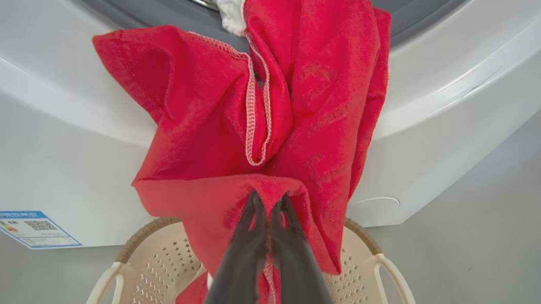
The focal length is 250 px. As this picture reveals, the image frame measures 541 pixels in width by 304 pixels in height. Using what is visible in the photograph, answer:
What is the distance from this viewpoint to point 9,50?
0.437ft

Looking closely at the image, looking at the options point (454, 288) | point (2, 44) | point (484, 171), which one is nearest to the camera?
point (2, 44)

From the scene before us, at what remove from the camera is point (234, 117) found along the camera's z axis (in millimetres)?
136

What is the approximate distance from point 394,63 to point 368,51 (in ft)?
0.214

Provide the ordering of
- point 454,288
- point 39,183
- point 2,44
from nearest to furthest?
point 2,44 < point 39,183 < point 454,288

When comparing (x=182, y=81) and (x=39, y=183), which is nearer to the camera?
(x=182, y=81)

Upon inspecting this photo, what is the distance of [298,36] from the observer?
14.6 cm

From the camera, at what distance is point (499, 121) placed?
9.16 inches

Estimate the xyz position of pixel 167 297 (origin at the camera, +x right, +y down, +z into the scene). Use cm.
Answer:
(-11.4, 16.1, 27.7)

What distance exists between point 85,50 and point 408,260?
48.8 cm

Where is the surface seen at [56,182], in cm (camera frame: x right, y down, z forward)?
(-17.7, 2.5, 20.5)

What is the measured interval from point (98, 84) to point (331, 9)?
0.152m

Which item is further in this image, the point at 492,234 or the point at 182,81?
the point at 492,234

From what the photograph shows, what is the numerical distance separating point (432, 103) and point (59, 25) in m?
0.265

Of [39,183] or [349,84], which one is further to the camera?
[39,183]

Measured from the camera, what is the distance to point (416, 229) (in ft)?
1.468

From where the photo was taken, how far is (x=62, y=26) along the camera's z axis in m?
0.130

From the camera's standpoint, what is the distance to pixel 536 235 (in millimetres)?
481

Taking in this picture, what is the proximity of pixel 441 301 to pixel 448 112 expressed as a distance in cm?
32.8

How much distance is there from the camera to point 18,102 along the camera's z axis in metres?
0.144

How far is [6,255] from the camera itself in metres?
0.317

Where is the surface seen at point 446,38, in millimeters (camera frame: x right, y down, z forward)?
(127, -82, 174)

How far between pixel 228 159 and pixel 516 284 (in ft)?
1.852
